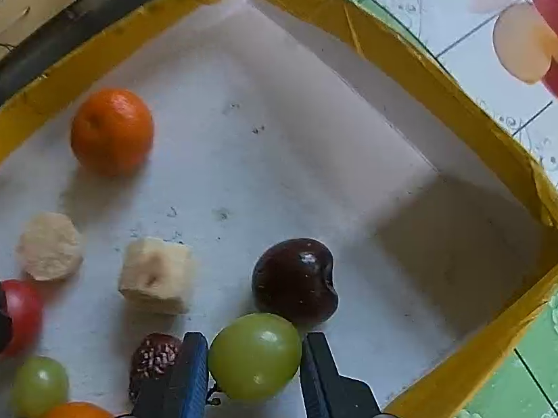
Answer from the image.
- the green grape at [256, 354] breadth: 2.8 centimeters
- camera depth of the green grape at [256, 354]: 11.2 centimeters
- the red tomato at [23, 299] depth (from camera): 14.9 centimeters
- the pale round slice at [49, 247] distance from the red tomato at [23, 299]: 2.4 centimeters
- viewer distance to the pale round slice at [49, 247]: 16.0 centimeters
